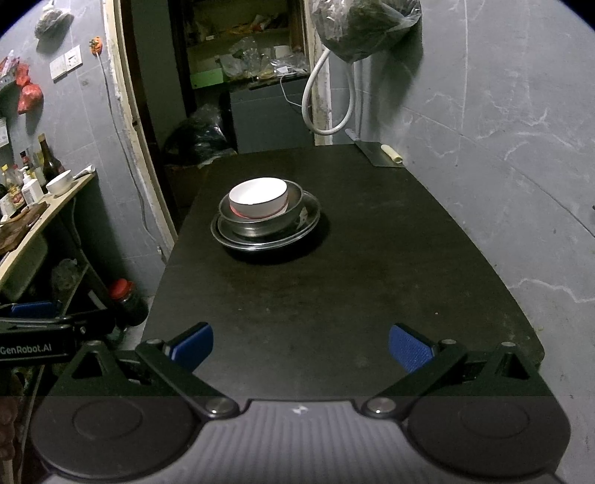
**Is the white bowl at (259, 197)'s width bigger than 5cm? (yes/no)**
yes

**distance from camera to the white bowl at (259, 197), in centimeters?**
about 37cm

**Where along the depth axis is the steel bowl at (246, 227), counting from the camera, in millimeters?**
about 365mm

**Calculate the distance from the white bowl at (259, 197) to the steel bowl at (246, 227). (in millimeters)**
about 45mm

